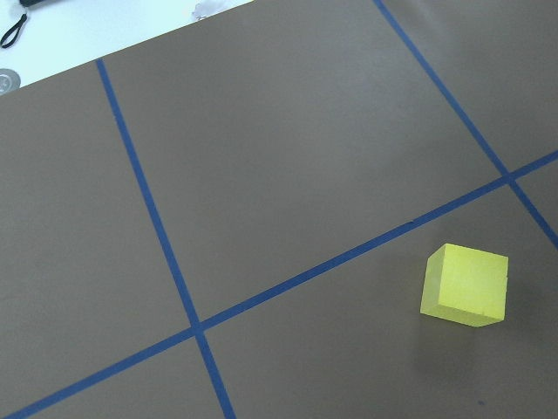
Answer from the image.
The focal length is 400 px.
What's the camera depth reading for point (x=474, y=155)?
19.7 inches.
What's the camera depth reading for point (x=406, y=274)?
17.8 inches.
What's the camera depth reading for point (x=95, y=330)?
17.2 inches.
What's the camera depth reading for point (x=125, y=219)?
19.0 inches.
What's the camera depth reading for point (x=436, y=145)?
19.9 inches.
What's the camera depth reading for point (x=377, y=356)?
16.6 inches.
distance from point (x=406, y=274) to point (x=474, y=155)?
7.0 inches.
